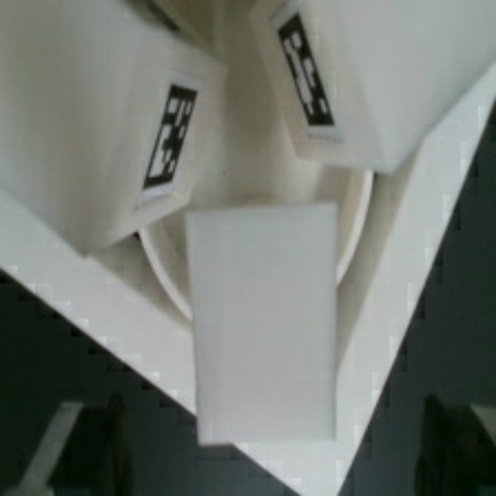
Query: How wide must the gripper open to fit around the plain flat white rectangular block at <271, 322>?
Result: Roughly 0.034 m
Query: In three-dimensional space, how far apart are the thick round white seat disc at <160, 262> and the plain flat white rectangular block at <271, 322>?
Result: Roughly 0.074 m
Query: camera to the plain flat white rectangular block at <271, 322> distance pls
Result: Roughly 0.083 m
